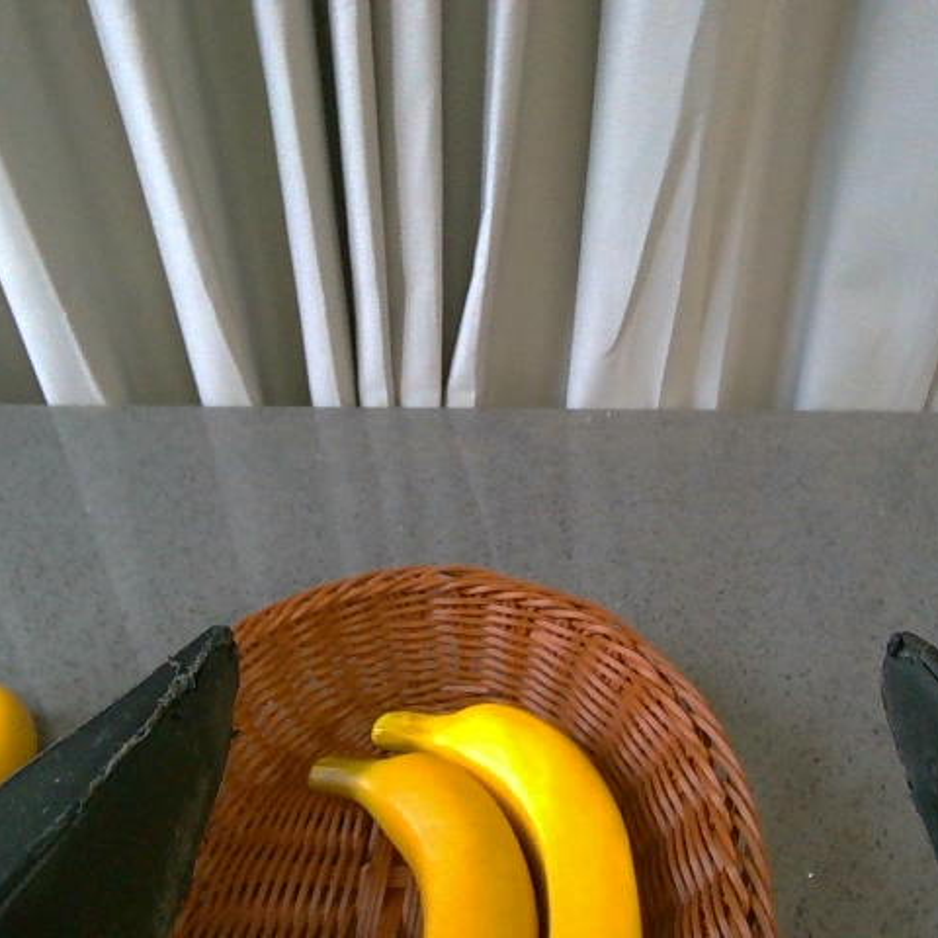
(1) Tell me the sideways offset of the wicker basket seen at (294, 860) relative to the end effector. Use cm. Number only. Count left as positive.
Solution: 8.8
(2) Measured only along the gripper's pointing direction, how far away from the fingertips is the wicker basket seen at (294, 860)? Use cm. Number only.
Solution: 11.3
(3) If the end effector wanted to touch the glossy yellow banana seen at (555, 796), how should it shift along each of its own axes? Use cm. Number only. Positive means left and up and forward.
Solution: (-1.3, -17.2, 11.1)
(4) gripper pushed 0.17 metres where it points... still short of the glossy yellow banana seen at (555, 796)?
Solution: no
